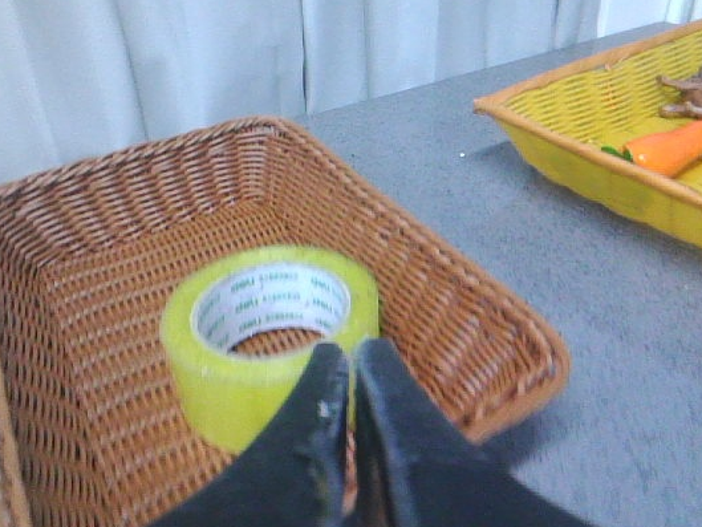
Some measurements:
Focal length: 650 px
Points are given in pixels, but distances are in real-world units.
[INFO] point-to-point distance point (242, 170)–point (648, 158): 300 mm
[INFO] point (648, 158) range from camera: 475 mm
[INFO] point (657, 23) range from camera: 857 mm
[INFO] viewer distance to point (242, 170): 501 mm
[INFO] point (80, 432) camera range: 333 mm
